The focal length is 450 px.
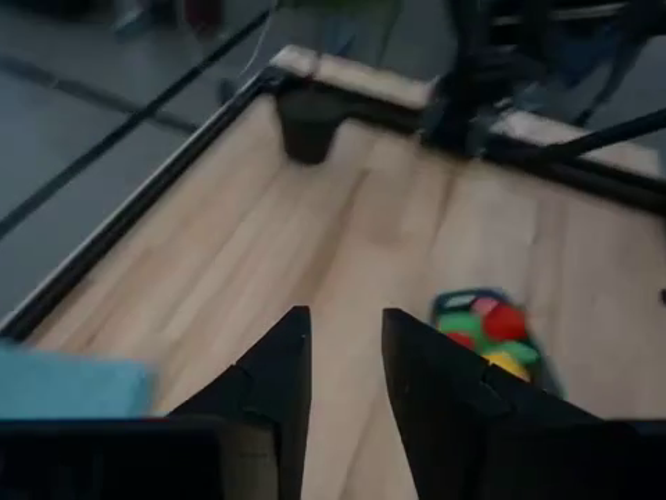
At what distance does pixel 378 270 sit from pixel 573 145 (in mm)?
390

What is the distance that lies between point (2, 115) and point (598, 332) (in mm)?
2507

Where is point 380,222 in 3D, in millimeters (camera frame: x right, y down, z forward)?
(70, -40, 676)

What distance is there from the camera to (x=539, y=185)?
0.781 meters

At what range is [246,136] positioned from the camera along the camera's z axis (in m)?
0.774

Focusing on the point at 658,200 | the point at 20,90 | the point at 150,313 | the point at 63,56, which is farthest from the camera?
the point at 63,56

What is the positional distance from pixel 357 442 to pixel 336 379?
71 mm

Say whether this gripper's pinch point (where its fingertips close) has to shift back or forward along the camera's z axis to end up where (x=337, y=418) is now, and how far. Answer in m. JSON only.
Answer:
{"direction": "forward", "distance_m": 0.370}

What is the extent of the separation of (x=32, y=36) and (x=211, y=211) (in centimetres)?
274.9

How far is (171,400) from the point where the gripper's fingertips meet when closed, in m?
0.422

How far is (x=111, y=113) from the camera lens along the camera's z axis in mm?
2157

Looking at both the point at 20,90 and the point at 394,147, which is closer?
the point at 394,147

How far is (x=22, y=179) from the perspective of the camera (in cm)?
177.9

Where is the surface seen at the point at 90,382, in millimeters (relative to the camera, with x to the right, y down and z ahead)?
(-255, 140, 454)

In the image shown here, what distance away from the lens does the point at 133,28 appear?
8.940 feet

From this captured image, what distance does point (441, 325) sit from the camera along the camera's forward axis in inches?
20.41

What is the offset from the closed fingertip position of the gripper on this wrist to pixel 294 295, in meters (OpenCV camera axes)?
(-0.053, 0.038, 0.465)

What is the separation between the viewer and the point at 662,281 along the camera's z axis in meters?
0.672

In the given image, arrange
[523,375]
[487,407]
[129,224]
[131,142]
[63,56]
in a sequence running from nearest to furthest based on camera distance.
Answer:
[487,407] → [523,375] → [129,224] → [131,142] → [63,56]

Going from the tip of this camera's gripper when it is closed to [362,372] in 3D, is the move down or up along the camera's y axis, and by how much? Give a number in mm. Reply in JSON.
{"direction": "down", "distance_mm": 121}

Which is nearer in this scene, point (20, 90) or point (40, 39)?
point (20, 90)

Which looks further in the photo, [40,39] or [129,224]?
[40,39]

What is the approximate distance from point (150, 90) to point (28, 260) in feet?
3.884

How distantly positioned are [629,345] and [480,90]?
0.415 metres

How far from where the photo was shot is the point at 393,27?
10.161 feet

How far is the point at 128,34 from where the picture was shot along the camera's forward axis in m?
2.673

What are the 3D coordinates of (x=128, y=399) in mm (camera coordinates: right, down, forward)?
(-209, 152, 443)
